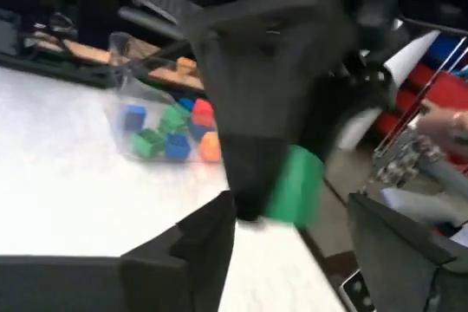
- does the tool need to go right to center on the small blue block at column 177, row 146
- no
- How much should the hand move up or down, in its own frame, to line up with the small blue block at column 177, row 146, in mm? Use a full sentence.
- For the arm to point straight at the small blue block at column 177, row 146, its up/down shift in the gripper frame is 56 millimetres down.
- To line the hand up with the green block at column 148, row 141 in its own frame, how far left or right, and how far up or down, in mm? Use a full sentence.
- The in-plane displacement from the gripper axis to the green block at column 148, row 141 amounts to 153 millimetres to the left and 44 millimetres down.
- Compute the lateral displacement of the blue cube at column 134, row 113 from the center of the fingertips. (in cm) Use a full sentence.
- The horizontal offset in the image from the tool tip to the blue cube at column 134, row 113 is 16.1 centimetres to the left.
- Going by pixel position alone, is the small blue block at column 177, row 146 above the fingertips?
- Yes.
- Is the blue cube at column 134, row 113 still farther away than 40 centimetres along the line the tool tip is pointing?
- no
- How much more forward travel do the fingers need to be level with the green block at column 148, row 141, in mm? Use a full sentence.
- The fingertips would draw even with the green block at column 148, row 141 after a forward move of 240 millimetres.
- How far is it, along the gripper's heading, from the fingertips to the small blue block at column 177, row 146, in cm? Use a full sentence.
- Along the tool axis, the small blue block at column 177, row 146 sits beyond the tool tip by 25.9 centimetres.
